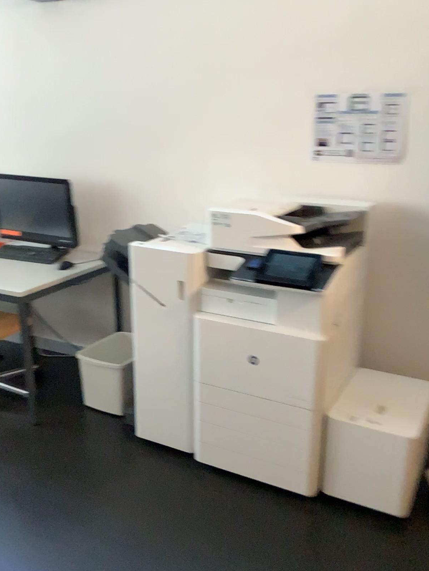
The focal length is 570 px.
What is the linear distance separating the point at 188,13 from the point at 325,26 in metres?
0.72

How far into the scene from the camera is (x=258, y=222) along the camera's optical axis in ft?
7.65

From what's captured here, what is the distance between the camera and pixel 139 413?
2817mm

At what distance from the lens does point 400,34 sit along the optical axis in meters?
2.44

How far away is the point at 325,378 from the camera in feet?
7.08

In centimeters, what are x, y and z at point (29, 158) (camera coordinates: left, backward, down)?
(116, -362, -80)

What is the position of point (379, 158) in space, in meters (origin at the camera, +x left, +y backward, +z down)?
(-0.75, -2.61, -0.58)

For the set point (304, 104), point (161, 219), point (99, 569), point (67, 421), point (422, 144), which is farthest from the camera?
point (161, 219)

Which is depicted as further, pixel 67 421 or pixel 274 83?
pixel 67 421

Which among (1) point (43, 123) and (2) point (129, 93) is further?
(1) point (43, 123)

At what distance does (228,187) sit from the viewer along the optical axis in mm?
3006

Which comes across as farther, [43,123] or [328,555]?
[43,123]

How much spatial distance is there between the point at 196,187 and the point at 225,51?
2.29 feet

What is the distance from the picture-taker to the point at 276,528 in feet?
7.33

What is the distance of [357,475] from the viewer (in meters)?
2.25

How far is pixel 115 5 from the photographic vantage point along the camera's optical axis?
3046 mm

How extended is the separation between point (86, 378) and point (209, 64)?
188cm

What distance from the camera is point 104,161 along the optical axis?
11.0ft

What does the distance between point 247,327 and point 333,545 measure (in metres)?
0.90

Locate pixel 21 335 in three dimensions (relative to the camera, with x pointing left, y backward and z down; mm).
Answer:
(1072, -3184, 280)

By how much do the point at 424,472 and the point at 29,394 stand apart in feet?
6.38

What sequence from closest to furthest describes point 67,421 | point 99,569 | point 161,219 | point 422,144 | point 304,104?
point 99,569 → point 422,144 → point 304,104 → point 67,421 → point 161,219

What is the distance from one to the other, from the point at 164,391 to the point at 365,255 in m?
1.10
